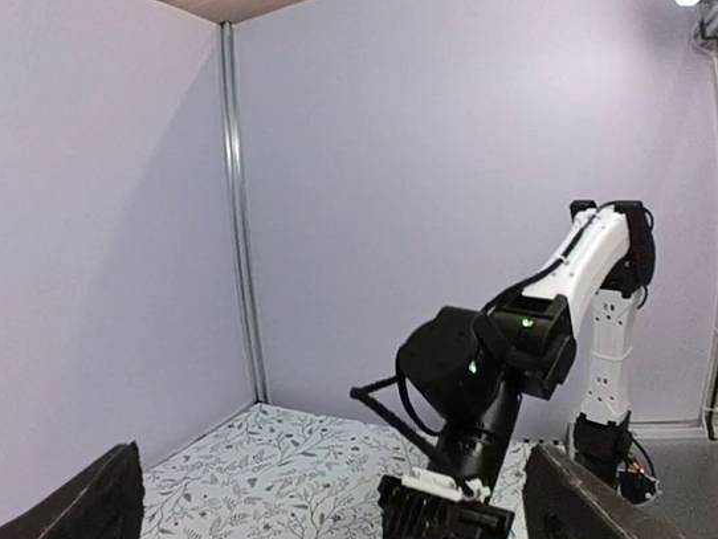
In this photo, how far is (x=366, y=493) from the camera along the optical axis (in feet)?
2.251

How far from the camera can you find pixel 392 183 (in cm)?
88.0

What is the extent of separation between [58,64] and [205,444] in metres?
0.780

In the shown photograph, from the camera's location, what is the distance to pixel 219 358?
3.221ft

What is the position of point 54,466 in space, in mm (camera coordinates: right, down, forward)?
(-495, 336, 583)

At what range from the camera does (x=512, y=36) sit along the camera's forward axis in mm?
730

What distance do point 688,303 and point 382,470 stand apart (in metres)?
0.635

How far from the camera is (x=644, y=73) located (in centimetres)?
64.5

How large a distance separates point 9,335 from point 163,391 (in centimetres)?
34.9

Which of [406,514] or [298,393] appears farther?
[298,393]

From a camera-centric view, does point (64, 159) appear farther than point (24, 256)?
Yes

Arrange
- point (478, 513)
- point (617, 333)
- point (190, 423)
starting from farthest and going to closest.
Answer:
point (190, 423) → point (617, 333) → point (478, 513)

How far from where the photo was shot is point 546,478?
0.285 feet

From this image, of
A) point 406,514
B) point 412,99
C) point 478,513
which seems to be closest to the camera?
point 406,514

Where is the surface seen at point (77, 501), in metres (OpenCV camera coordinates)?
(-0.051, 0.044, 0.065)

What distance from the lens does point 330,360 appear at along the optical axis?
1012 millimetres

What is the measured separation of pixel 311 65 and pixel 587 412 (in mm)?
841

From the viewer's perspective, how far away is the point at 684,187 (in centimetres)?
65.6

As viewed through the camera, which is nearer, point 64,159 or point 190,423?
point 64,159

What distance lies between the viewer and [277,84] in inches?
37.04

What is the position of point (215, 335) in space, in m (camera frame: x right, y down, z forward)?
(-0.322, 0.151, 0.976)

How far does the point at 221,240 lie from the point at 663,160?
3.036 feet

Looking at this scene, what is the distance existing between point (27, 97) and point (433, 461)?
0.744m
